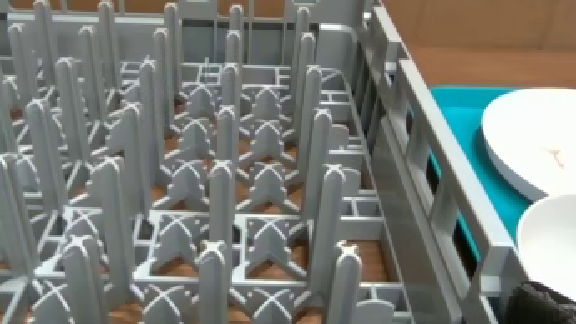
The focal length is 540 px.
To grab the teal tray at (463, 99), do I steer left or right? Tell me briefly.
Right, judging by the image.
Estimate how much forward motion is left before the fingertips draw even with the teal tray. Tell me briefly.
Roughly 37 centimetres ahead of the tips.
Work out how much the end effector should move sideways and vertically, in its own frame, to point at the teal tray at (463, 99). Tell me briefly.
Go 19 centimetres right and 13 centimetres down.
